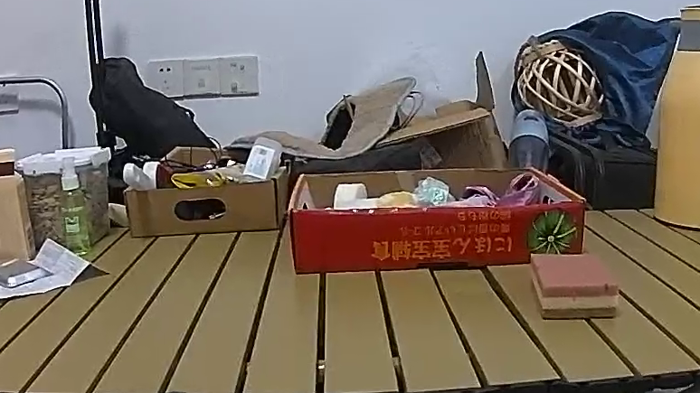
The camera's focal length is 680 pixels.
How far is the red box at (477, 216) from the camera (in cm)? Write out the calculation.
Physical size ≈ 31.9 cm
Opposite edges: (290, 224), (583, 213)
Size in the image = sqrt((583 - 290)^2 + (224 - 213)^2) = 293 px
Depth = focal length * physical size / size in the image = 680 * 31.9 / 293 = 74.0 cm
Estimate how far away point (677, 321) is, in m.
0.575
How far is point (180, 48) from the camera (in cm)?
139.7
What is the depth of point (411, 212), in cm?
71.3
